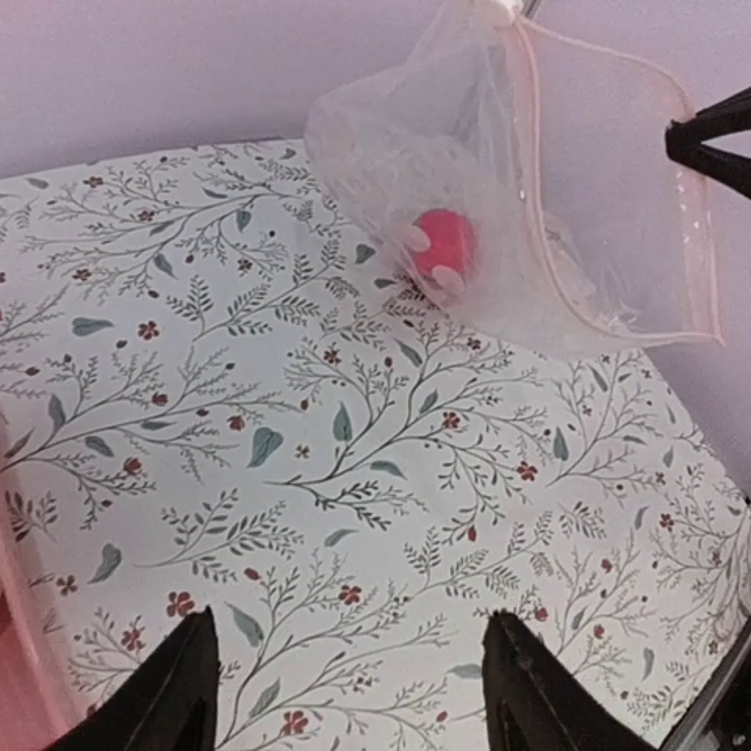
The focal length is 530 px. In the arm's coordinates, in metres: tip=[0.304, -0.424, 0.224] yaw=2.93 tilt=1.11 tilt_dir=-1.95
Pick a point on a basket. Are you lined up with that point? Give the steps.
Basket: at (2, 697)
Spot straight below the gripper: (228, 679)
Offset right in the image ≈ -0.129 m
Offset up in the image ≈ -0.034 m
Image right, in the arm's axes = (cos(yaw), sin(yaw)) = (cos(2.93), sin(2.93)) = (-0.978, 0.210)
Image up, in the arm's axes = (-sin(yaw), cos(yaw)) = (-0.210, -0.978)
Move = offset right × image right + offset up × image up = -0.129 × (-0.978, 0.210) + (-0.034) × (-0.210, -0.978) = (0.133, 0.006) m
Goal = tip + move = (0.304, -0.424) + (0.133, 0.006) = (0.437, -0.418) m
Distance to move = √(0.133² + 0.006²) = 0.133 m
Lined up (within 0.02 m)? 0.133 ≥ 0.02, so no
